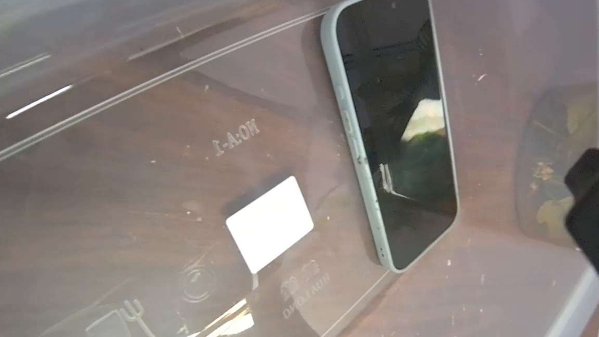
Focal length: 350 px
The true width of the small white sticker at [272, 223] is 4 cm.
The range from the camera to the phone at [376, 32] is 19 cm.
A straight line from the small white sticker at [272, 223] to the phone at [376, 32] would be 11 cm long.
